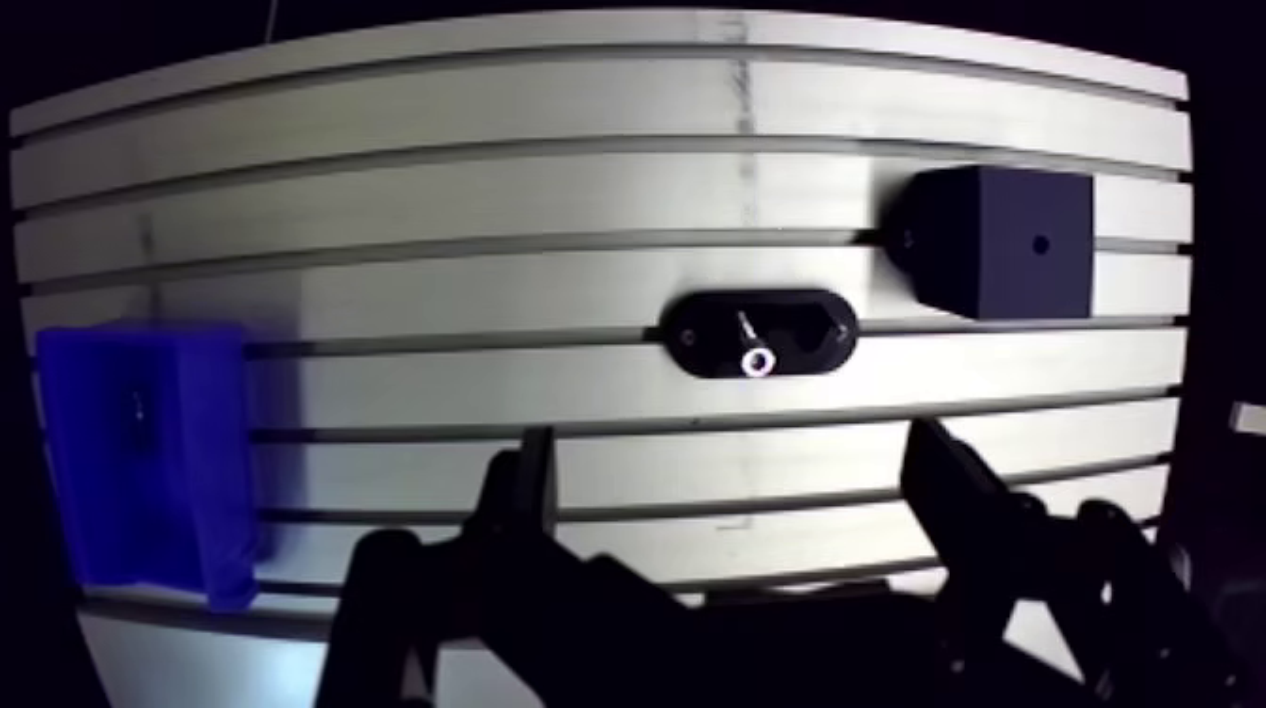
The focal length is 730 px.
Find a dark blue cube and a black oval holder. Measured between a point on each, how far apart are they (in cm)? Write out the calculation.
Dark blue cube: pixel (999, 241), depth ≈ 30.4 cm
Black oval holder: pixel (762, 334), depth ≈ 36.2 cm
Offset in the image plane ≈ 11.6 cm
Depth offset = 36.2 - 30.4 = 5.8 cm
Distance = √(offset in the image plane² + depth offset²) = √(11.6² + 5.8²) = 13.0 cm
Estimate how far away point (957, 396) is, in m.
0.391
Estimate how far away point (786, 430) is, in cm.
39.3
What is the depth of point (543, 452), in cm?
15.3
